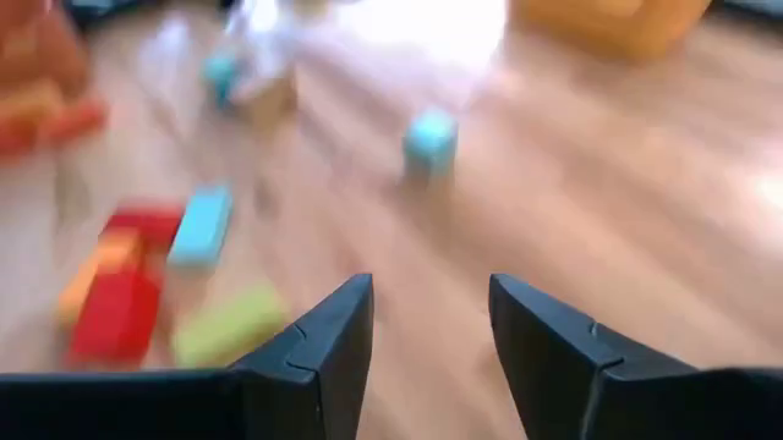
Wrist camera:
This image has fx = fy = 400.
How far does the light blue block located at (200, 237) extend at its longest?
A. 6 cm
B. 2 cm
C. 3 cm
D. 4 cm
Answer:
A.
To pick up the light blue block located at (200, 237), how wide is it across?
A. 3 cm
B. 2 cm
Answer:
A.
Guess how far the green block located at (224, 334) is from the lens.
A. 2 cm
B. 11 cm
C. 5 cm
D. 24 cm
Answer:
D.
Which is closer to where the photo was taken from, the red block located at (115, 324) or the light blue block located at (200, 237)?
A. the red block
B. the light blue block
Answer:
A.
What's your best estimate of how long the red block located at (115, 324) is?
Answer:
6 cm
